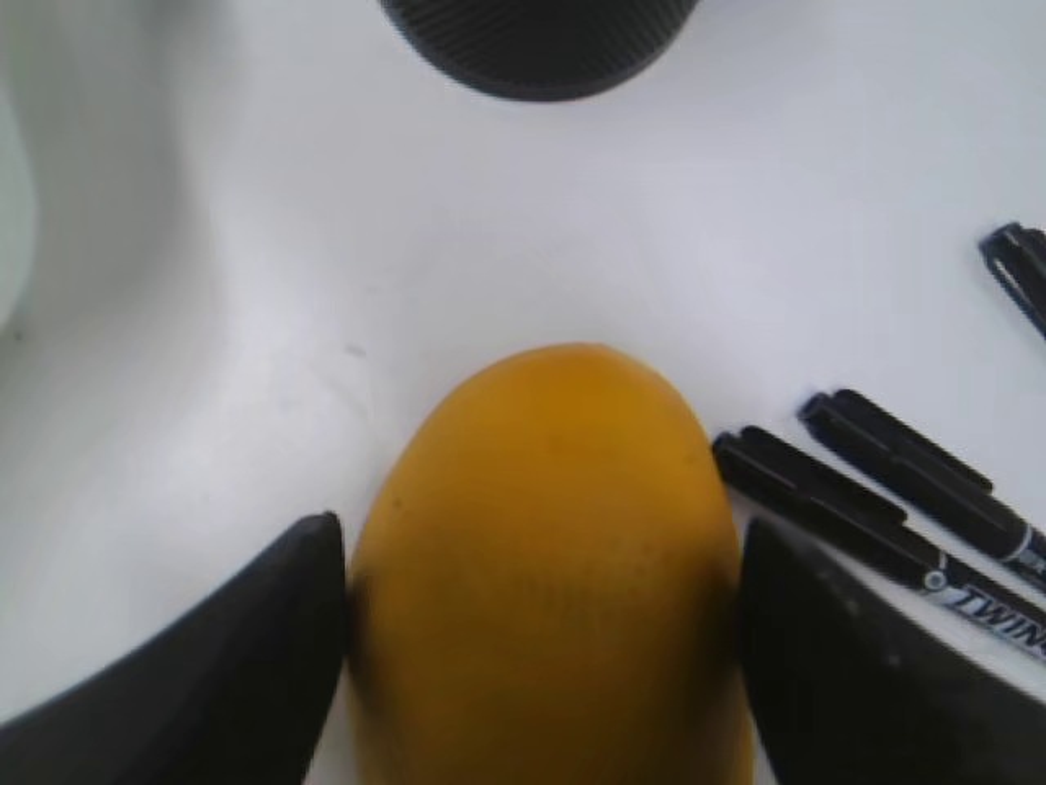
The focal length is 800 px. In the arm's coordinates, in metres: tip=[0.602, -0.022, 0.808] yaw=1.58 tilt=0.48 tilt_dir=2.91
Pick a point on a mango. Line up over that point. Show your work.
Mango: pixel (548, 573)
Spot straight below the gripper: (541, 600)
Offset right in the picture: about -0.002 m
Offset up in the picture: about 0.006 m
Picture right, in the arm's axes = (cos(yaw), sin(yaw)) = (cos(1.58), sin(1.58)) = (-0.009, 1.000)
Picture up, in the arm's axes = (-sin(yaw), cos(yaw)) = (-1.000, -0.009)
Move = offset right * picture right + offset up * picture up = -0.002 * (-0.009, 1.000) + 0.006 * (-1.000, -0.009) = (-0.006, -0.002) m
New position = tip + move = (0.602, -0.022) + (-0.006, -0.002) = (0.596, -0.024) m
Length of the move = sqrt((-0.006)^2 + (-0.002)^2) = 0.006 m
Lined up already (within 0.02 m)? 0.006 < 0.02, so yes
